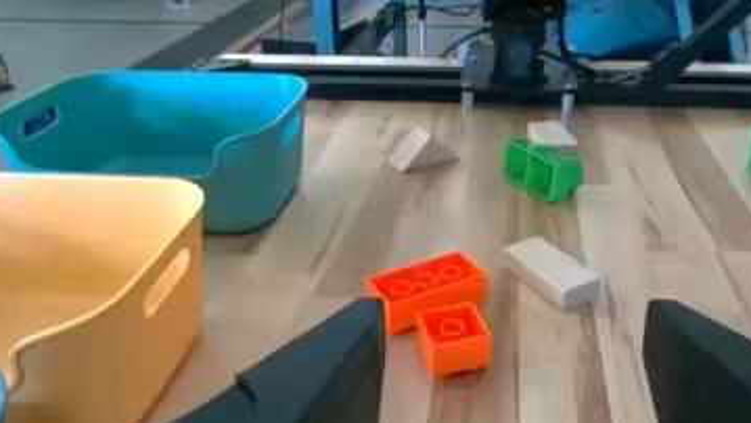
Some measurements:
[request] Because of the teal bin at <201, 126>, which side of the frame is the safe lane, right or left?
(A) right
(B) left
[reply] A
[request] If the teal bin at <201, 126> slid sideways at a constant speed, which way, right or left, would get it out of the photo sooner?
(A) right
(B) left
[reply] B
